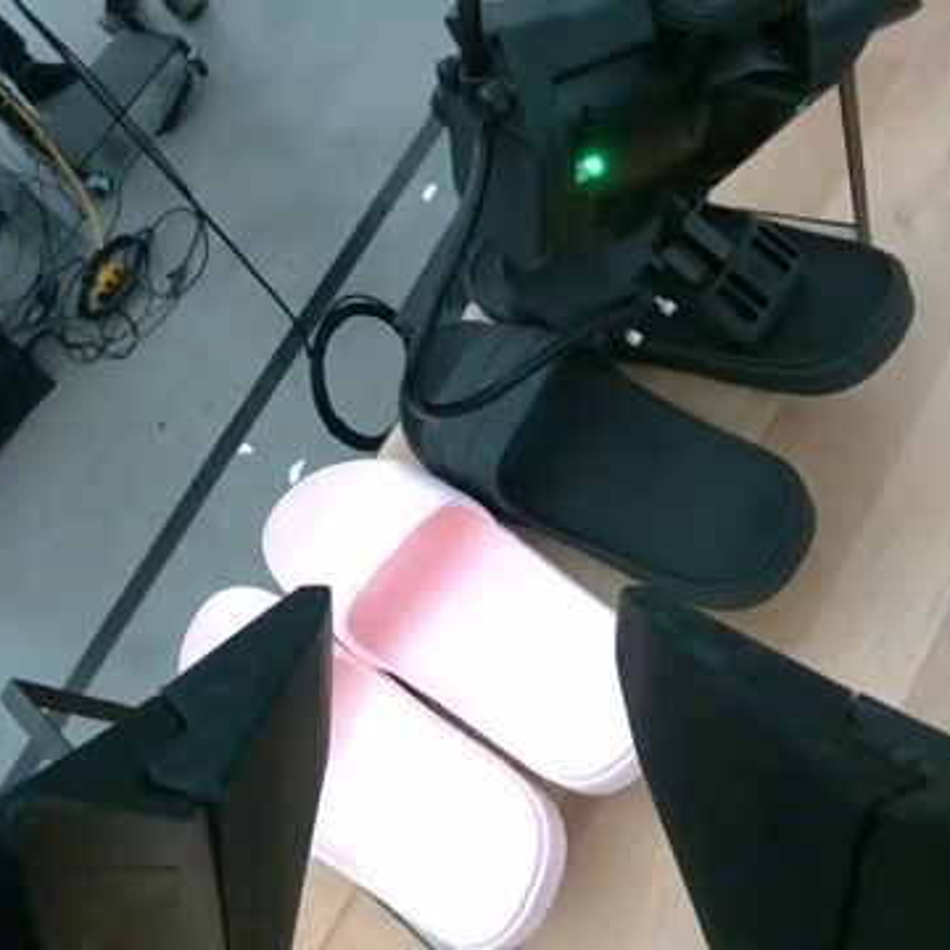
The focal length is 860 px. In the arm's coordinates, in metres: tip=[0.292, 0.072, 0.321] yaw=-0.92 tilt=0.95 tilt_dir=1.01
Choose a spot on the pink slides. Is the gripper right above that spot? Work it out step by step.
Pink slides: pixel (452, 608)
Spot straight below the gripper: (774, 862)
Offset right in the picture ≈ -0.114 m
Offset up in the picture ≈ 0.112 m
Picture right, in the arm's axes = (cos(yaw), sin(yaw)) = (cos(-0.92), sin(-0.92)) = (0.606, -0.796)
Picture up, in the arm's axes = (-sin(yaw), cos(yaw)) = (0.796, 0.606)
Move = offset right × picture right + offset up × picture up = -0.114 × (0.606, -0.796) + 0.112 × (0.796, 0.606) = (0.020, 0.159) m
Goal = tip + move = (0.292, 0.072) + (0.020, 0.159) = (0.312, 0.231) m
Length of the move = √(0.020² + 0.159²) = 0.160 m
Lined up (within 0.02 m)? 0.160 ≥ 0.02, so no
